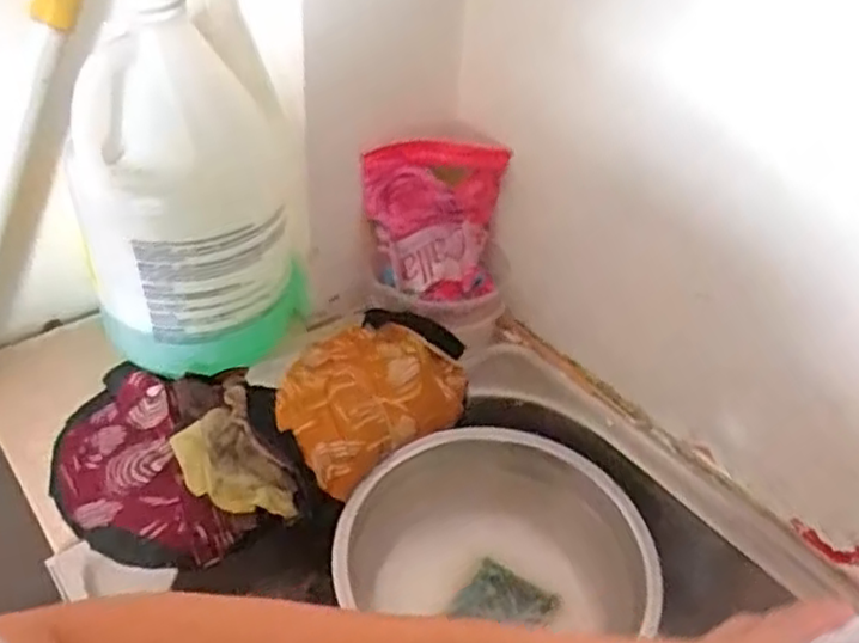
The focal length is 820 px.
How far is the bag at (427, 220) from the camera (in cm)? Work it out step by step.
Opposite edges: (435, 138), (435, 301)
Actual span ≈ 12.7 cm
Apparent span = 301 - 138 = 163 px
Depth = focal length * actual span / apparent span = 820 * 12.7 / 163 = 63.9 cm
